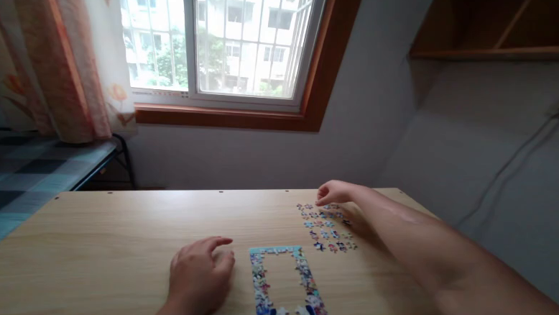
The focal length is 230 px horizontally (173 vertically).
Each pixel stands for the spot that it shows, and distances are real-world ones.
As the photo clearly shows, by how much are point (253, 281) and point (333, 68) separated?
1.14 m

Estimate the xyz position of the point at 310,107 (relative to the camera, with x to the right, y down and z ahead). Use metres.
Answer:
(0.157, -0.343, 1.199)

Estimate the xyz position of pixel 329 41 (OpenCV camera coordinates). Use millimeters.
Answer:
(216, -669, 1012)

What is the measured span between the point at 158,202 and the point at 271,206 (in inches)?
10.31

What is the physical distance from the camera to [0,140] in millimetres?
833

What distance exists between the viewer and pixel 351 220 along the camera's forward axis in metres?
0.55

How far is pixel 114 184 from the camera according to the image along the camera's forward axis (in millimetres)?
1152

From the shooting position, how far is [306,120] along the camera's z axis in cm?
124.1

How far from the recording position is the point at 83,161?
2.734 ft

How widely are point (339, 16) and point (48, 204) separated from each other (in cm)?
127.5

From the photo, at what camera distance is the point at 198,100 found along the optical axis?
117.1 cm

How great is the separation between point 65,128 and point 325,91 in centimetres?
113.6

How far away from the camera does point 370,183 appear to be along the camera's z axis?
4.559 ft

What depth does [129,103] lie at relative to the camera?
1.01 m

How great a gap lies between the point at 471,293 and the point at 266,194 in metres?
0.45

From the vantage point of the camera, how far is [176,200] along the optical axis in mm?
536

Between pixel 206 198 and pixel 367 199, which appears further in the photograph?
pixel 206 198

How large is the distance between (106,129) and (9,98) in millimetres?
346

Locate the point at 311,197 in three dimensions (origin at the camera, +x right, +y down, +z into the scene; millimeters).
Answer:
(84, 143, 616)
